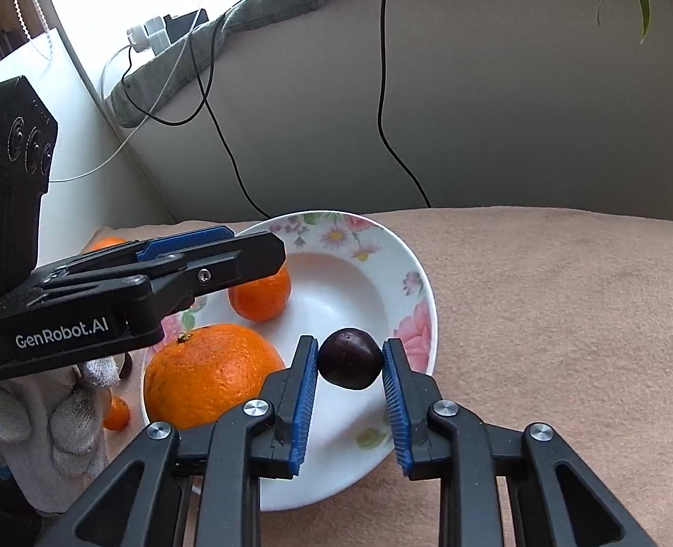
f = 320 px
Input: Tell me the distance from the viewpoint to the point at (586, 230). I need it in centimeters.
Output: Depth: 16.3 cm.
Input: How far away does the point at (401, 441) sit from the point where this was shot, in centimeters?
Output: 7.5 cm from the camera.
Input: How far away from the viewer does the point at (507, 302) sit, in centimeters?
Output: The point at (507, 302) sits about 15.8 cm away.
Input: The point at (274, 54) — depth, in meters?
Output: The depth is 0.283 m.
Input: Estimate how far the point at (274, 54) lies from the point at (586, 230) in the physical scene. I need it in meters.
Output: Close to 0.335 m.
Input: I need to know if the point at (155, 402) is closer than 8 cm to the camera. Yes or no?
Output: no
